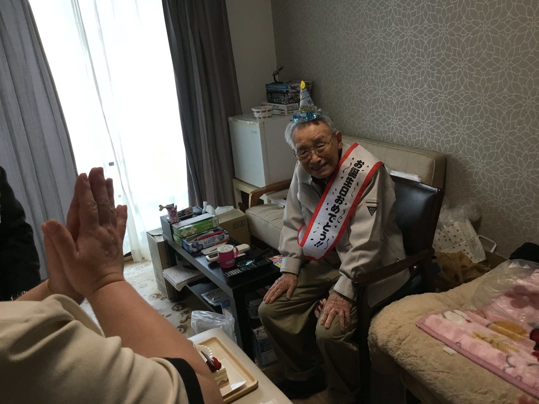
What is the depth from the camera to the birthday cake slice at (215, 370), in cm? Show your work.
Opposite edges: (202, 350), (220, 385)
Actual size across the view ≈ 11.1 cm
Size in the image = √((220 - 202)² + (385 - 350)²) = 39 px
Focal length ≈ 480 px
Depth = focal length · actual size / size in the image = 480 · 11.1 / 39 = 136.6 cm
